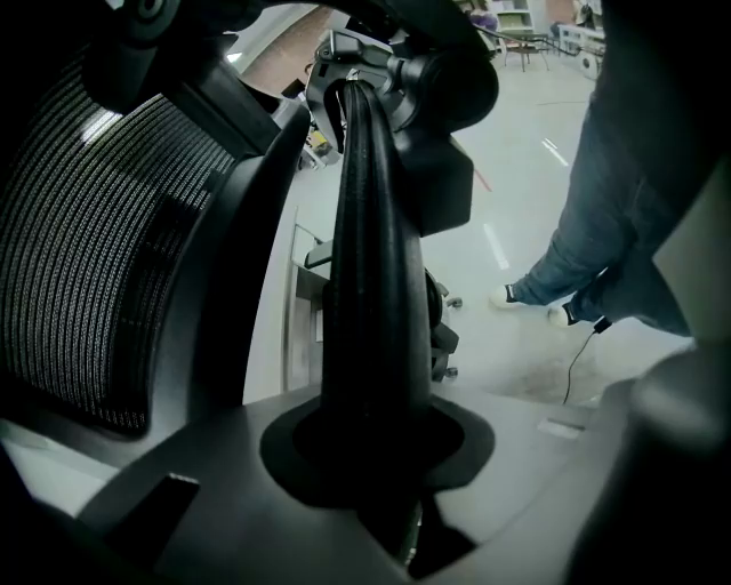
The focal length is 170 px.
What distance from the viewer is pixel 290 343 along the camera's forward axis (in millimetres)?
657

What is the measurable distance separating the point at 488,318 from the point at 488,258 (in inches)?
15.02

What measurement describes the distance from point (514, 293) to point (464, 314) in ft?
1.038

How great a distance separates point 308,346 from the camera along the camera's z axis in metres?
1.038

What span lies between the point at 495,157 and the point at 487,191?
1.569 feet

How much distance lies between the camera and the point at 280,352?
0.584 metres

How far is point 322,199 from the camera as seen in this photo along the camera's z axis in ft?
6.586

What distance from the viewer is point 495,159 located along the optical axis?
108.8 cm

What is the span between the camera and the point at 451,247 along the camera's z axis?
1.120 meters

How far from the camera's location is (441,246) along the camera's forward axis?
116.3 cm

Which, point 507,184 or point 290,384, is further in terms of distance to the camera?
point 507,184

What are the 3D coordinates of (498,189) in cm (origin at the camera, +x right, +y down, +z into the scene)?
(101.8, -79.9, 102.2)

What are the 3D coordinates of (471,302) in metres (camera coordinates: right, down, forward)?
(0.635, 0.059, 0.954)

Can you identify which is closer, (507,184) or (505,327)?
(505,327)

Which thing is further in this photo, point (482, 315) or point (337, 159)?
point (337, 159)

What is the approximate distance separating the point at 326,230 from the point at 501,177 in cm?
170.9

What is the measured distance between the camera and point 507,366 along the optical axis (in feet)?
2.432
